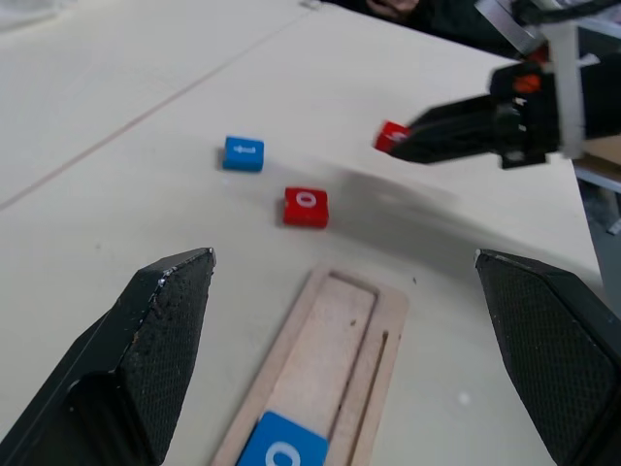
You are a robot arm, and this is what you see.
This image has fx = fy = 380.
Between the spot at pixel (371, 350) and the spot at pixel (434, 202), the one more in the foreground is the spot at pixel (371, 350).
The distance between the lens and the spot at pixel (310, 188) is 27 centimeters.
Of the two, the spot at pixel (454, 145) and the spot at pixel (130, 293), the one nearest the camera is the spot at pixel (130, 293).
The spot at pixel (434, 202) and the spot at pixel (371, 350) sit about 15 centimeters from each other.
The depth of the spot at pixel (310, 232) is 25 centimeters.
